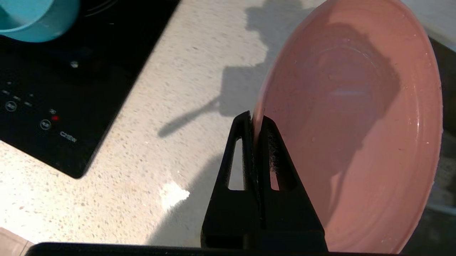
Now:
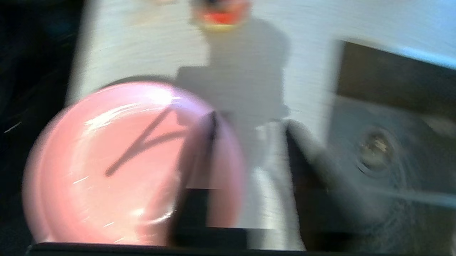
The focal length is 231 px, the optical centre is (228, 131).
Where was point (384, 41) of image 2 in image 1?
[440, 31]
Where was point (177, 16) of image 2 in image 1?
out of view
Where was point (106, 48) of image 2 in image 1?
out of view
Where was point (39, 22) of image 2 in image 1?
out of view
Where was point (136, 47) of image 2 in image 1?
out of view
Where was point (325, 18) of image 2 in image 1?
out of view
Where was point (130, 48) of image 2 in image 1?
out of view
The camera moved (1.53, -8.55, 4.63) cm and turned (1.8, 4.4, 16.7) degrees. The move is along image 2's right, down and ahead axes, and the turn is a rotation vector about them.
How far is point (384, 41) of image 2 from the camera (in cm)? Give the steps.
In image 1: (440, 31)
Lens distortion: small
Without the rotation = (440, 31) rotated by (-1.8, -4.4, -16.7) degrees = (374, -5)
Parallax in y = -5 - 41 = -46 px
Pixels from centre = -5 - 131 = -136 px
Depth = (focal length * move down - pixels from centre * move ahead) / parallax = (231 * (-8.55) - (-136) * 4.63) / (-46) = (-1975.05 - (-629.68)) / (-46) = -1345.37 / (-46) = 29.2 cm
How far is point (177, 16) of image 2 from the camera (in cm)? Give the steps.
In image 1: out of view, so can't triangulate
Depth ~ 25.5 cm
